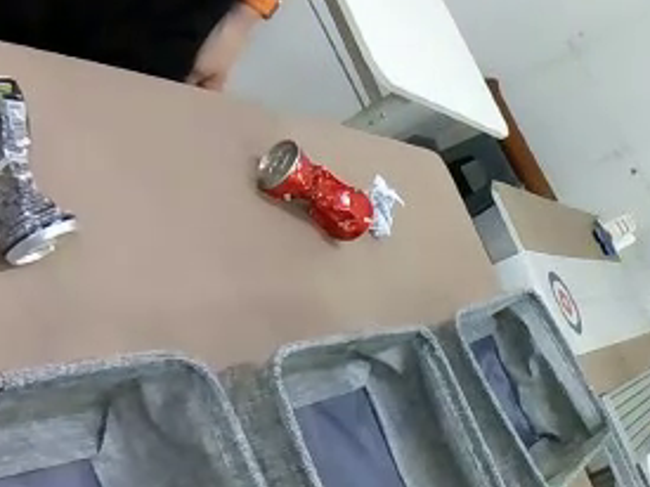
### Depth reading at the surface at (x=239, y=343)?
Depth: 674 millimeters.

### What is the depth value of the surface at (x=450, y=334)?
That's 855 millimeters.

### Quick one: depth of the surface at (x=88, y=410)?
Maybe 496 millimeters.

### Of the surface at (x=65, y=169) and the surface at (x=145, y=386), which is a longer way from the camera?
Farther: the surface at (x=65, y=169)

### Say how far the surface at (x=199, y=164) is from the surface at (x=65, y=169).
Somewhere around 166 millimeters.

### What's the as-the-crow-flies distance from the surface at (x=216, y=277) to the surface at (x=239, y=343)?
They're about 58 millimeters apart.

